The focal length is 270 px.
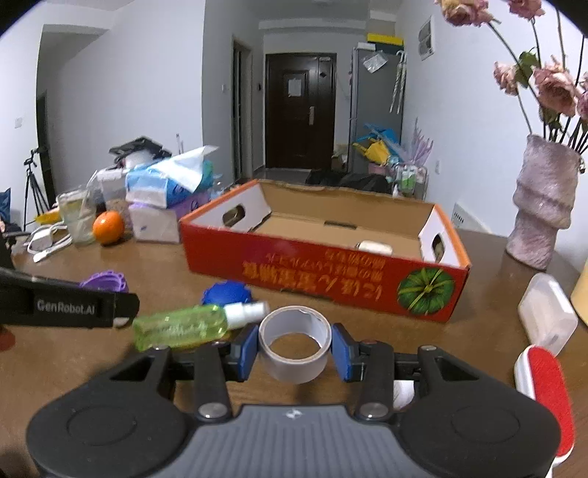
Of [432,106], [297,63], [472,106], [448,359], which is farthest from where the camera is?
[297,63]

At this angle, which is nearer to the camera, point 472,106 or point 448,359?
point 448,359

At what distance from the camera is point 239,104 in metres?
3.371

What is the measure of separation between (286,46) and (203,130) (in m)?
2.669

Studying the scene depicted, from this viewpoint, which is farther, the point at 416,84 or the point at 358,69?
the point at 358,69

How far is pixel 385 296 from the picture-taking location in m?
0.273

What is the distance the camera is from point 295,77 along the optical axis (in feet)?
12.435

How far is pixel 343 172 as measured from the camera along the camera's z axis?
1.483 metres

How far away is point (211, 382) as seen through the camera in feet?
0.226

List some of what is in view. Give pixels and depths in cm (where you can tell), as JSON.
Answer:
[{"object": "tape roll", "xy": [293, 349], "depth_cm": 24.1}, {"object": "flower vase", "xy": [544, 206]}, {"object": "red cardboard box", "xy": [327, 272], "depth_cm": 28.0}]

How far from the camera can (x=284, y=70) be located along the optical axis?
3.742m

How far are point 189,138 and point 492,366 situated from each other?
290.9 centimetres

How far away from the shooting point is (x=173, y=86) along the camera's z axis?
2136 millimetres

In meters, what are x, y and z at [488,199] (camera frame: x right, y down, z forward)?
(0.850, -0.291, 0.957)

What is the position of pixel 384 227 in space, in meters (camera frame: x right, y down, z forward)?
(0.160, -0.069, 0.466)

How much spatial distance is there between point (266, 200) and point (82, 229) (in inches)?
14.98

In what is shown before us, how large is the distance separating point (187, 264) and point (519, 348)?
1.454 feet

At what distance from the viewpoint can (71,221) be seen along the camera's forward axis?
39.5cm
